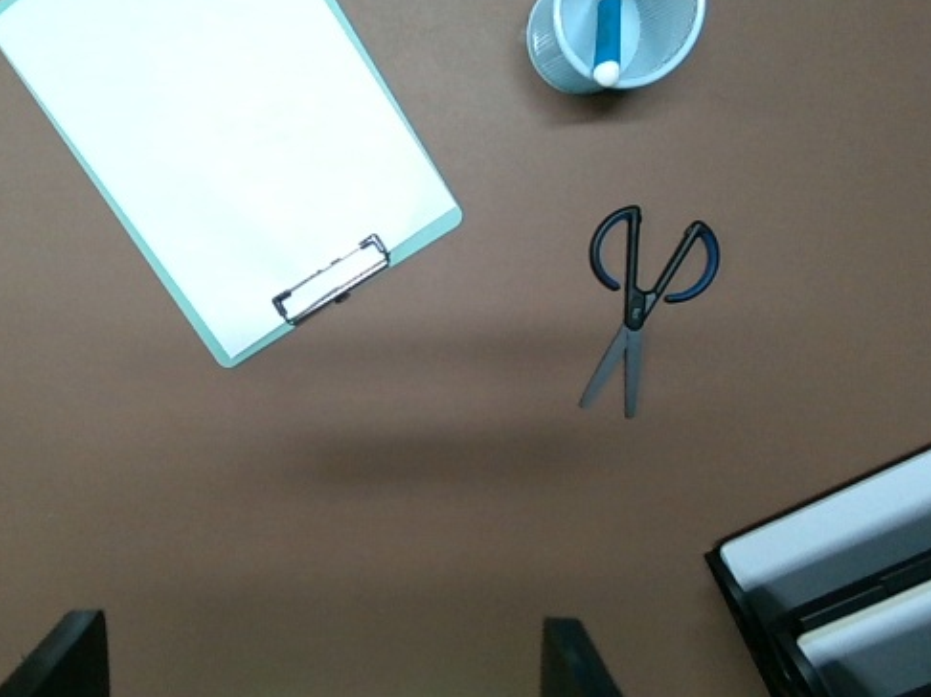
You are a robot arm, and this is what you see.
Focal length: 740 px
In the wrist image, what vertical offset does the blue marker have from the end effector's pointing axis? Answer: The blue marker is 20.4 centimetres up.
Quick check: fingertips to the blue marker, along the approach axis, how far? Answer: 28.6 centimetres or so.
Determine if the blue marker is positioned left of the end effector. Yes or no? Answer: No
